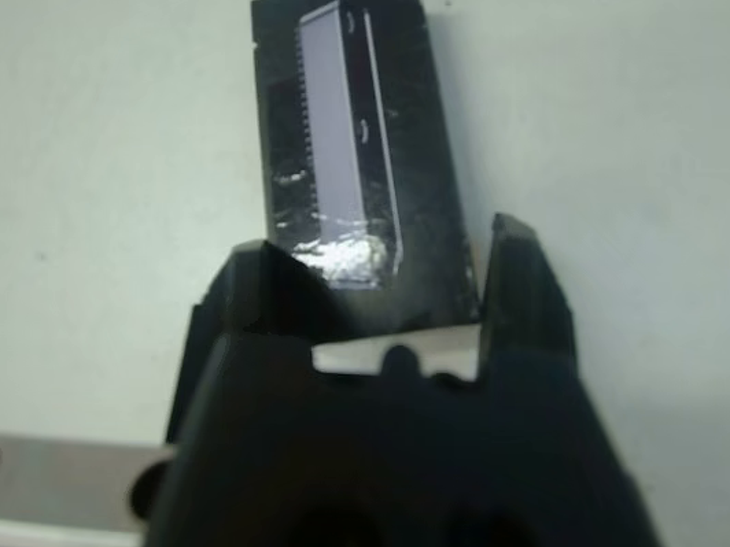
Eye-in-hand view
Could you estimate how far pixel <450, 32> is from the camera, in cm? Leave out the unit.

13.8

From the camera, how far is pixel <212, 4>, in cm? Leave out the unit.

16.2

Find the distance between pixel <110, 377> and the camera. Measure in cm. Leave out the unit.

14.1

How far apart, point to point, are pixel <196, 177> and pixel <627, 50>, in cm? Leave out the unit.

14.8

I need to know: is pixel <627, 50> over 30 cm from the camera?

No.

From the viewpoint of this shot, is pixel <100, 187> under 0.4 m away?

Yes.

